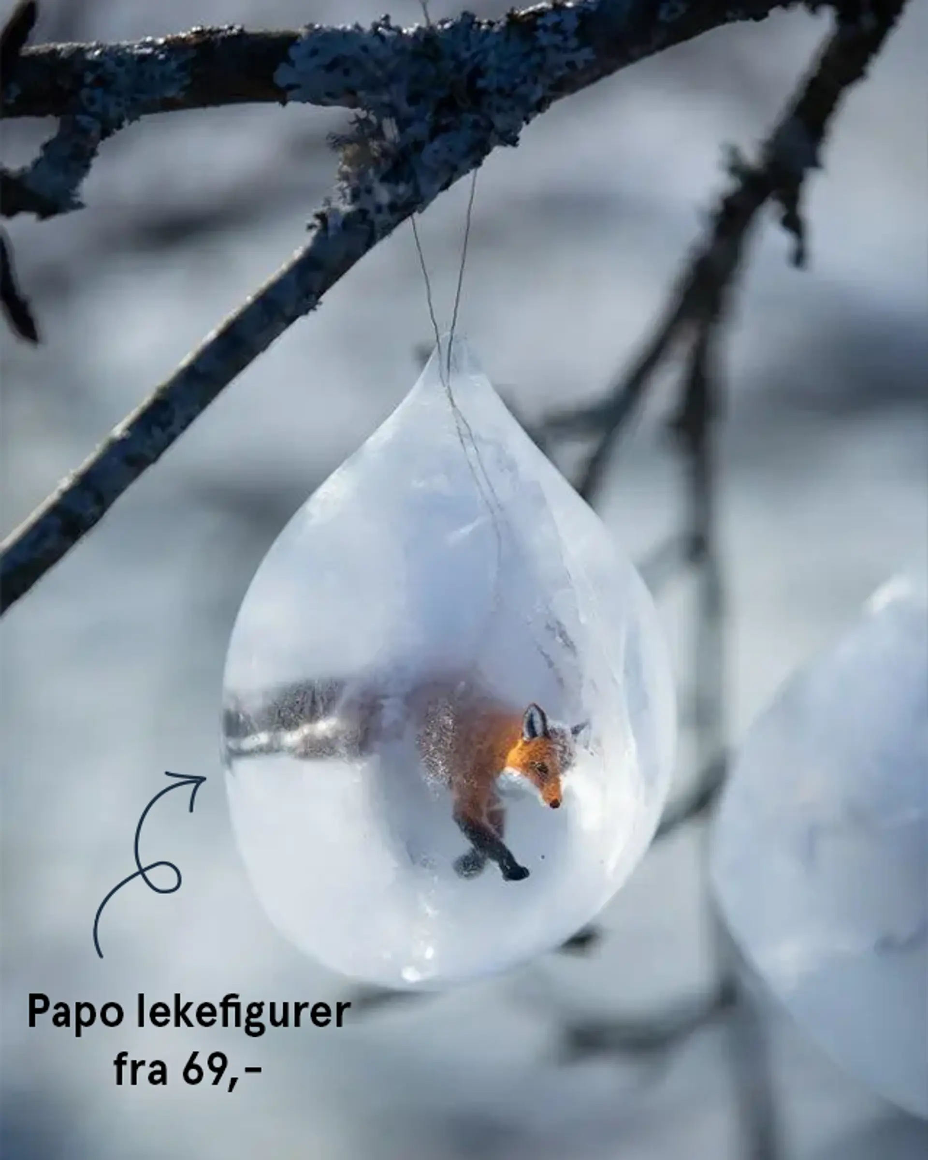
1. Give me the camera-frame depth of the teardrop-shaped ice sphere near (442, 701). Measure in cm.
61.0 cm.
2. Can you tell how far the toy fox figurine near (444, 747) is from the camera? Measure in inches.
24.0 in.
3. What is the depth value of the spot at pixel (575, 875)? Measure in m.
0.629 m.
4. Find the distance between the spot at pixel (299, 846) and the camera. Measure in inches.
24.7 in.
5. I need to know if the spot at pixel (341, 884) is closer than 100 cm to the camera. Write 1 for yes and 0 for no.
1
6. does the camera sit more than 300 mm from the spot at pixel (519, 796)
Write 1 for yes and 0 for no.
1
